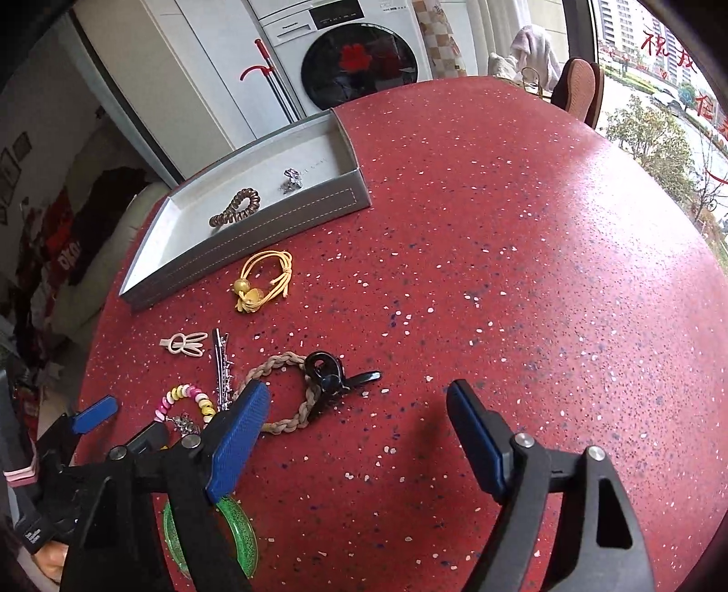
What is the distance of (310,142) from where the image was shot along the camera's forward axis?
327 mm

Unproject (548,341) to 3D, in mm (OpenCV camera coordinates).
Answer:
(102, 16, 122)

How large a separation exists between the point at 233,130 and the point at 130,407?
111.0cm

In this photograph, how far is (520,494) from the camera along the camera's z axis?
4.8 centimetres

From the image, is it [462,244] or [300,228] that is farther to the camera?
[300,228]

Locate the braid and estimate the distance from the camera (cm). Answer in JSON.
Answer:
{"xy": [291, 391], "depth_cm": 15.5}

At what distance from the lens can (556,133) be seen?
20.6 centimetres

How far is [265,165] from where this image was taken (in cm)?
33.1

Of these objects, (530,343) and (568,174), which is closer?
(530,343)

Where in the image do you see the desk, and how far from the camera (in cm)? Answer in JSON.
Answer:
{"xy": [500, 251], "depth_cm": 15.8}

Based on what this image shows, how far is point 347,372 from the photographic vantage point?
15.1cm

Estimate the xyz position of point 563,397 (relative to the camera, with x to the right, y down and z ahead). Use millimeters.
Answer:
(102, 43, 106)

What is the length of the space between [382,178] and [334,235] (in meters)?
0.077

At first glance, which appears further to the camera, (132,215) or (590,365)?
(132,215)

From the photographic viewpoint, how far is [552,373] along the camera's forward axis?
114mm

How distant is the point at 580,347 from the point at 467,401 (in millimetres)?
84

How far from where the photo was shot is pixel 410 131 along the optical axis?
0.895 ft

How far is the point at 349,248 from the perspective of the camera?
7.81 inches

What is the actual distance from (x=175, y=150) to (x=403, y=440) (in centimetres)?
119.7
